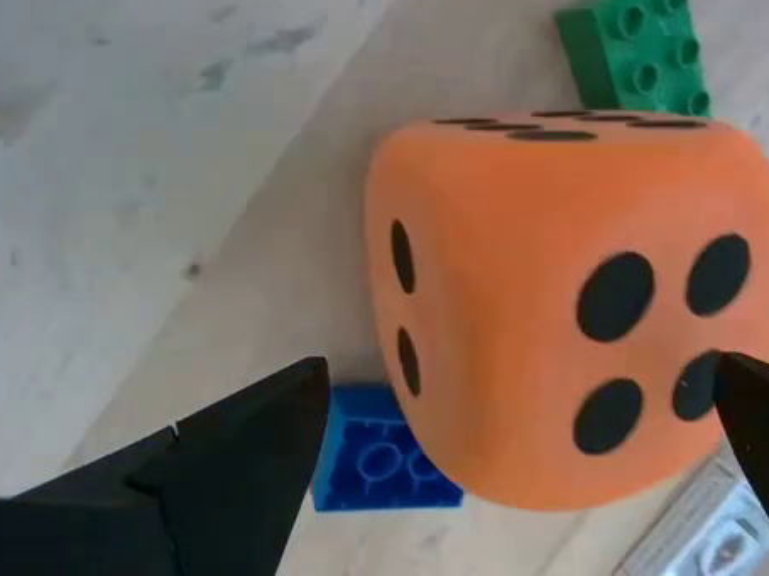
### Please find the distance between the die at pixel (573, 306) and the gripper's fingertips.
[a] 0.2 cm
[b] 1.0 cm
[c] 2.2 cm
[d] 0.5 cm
c

